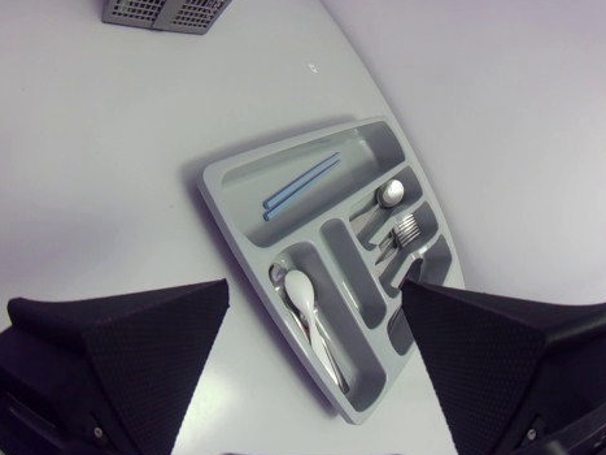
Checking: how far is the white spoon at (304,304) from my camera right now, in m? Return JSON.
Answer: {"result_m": 0.275}
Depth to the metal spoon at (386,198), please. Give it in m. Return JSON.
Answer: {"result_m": 0.453}
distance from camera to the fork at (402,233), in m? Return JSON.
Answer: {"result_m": 0.457}
